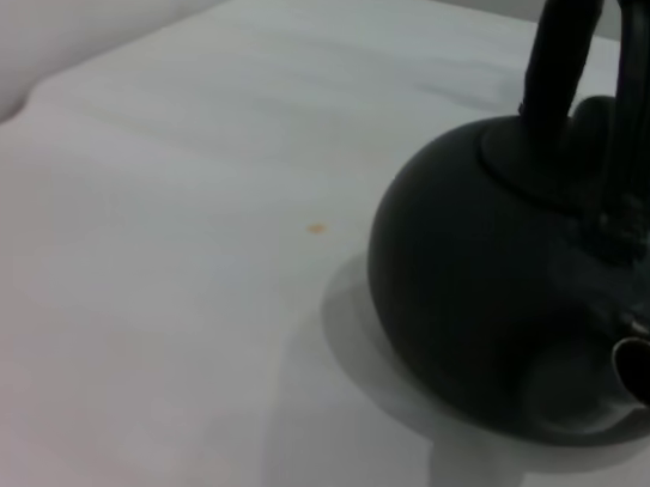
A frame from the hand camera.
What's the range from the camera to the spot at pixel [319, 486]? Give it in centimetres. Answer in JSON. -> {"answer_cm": 23.4}
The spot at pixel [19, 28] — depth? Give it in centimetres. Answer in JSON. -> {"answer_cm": 42.8}
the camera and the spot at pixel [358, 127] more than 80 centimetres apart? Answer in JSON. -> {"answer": false}
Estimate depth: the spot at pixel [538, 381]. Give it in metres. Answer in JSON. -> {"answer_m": 0.205}
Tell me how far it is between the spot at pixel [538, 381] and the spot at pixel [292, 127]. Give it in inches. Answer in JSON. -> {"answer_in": 10.9}
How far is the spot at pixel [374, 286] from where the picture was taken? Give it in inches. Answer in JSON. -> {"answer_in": 10.5}
